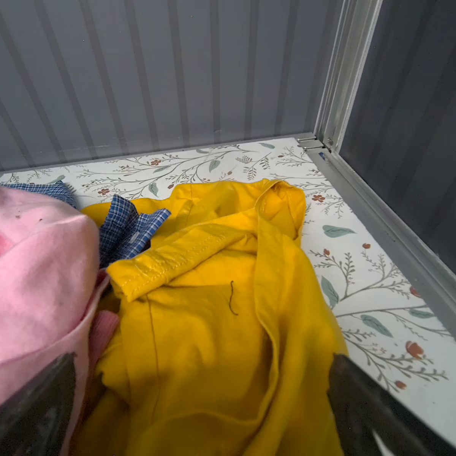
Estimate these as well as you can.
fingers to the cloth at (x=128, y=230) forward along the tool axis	154mm.
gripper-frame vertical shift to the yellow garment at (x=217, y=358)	28mm down.
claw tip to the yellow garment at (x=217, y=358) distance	39mm.
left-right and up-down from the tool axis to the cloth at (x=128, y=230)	68mm left / 29mm down.
